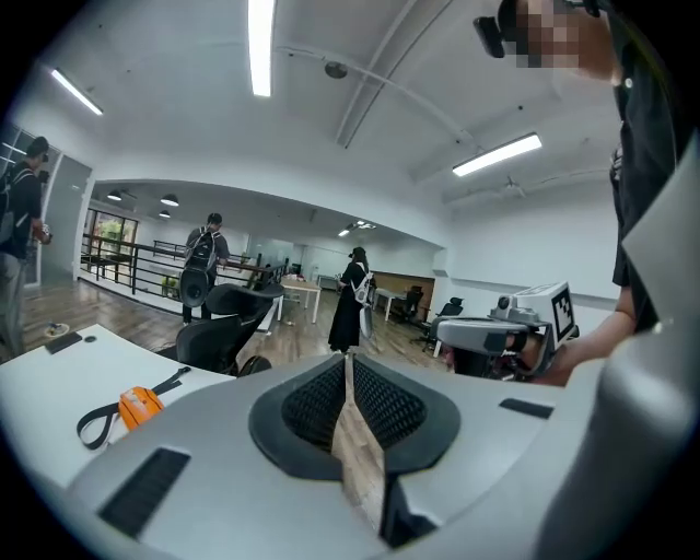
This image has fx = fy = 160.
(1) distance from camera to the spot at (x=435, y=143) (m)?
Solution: about 2.05 m
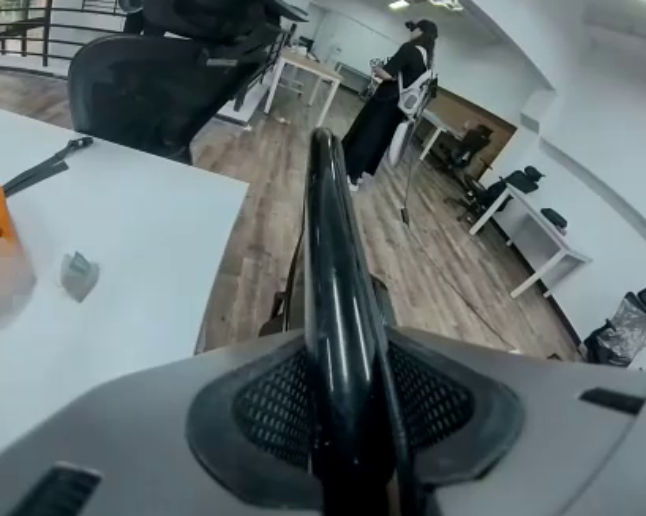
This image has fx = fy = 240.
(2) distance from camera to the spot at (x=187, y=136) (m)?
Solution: about 0.66 m
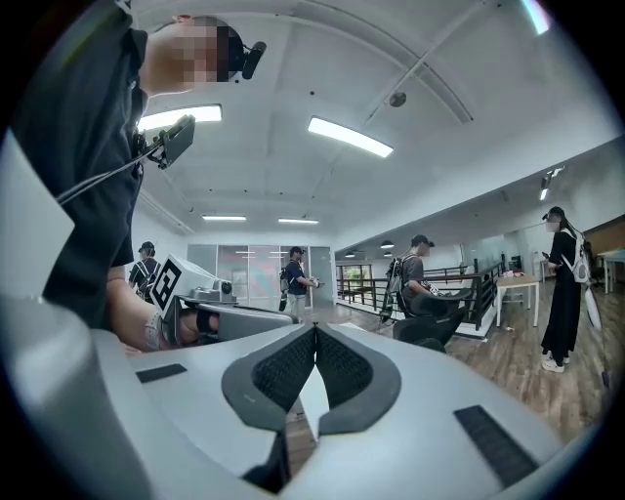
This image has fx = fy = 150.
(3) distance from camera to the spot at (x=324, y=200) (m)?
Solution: about 4.85 m
